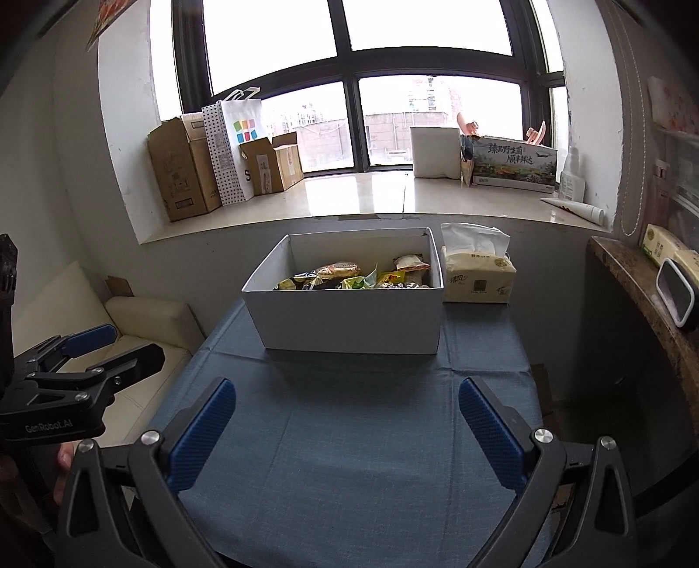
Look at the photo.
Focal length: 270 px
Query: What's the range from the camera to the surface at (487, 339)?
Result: The surface at (487, 339) sits about 39.1 centimeters away.
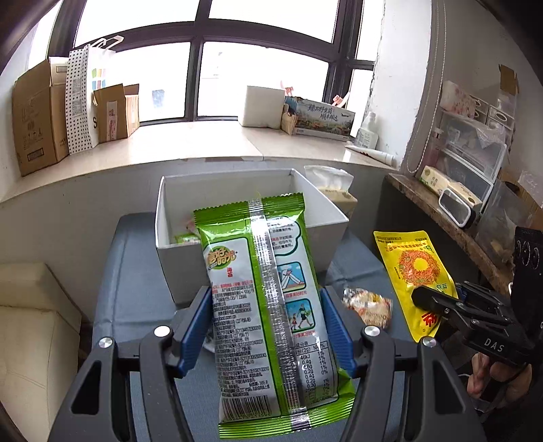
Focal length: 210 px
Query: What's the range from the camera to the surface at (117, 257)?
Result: The surface at (117, 257) sits about 33.5 centimeters away.
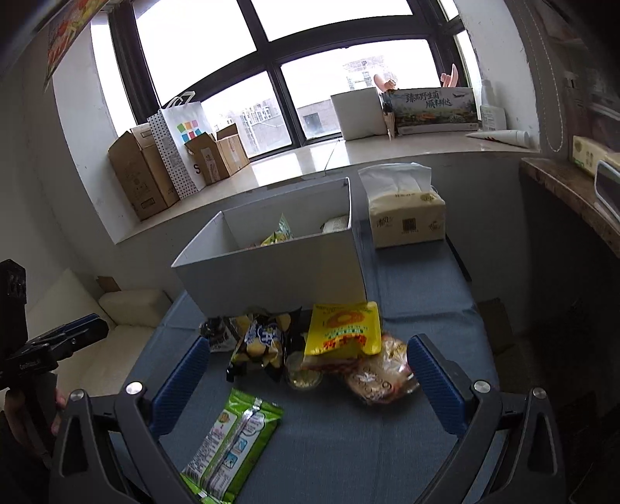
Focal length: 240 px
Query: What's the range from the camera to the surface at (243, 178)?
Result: The surface at (243, 178) sits about 71.0 centimeters away.
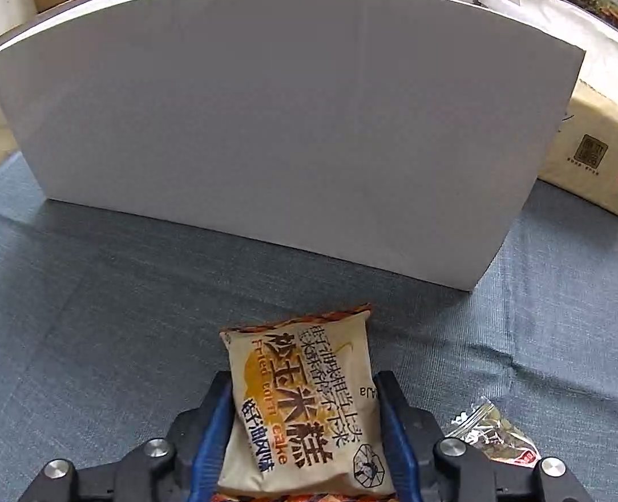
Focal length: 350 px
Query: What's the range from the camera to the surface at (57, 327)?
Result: The surface at (57, 327) sits about 13.9 centimeters away.
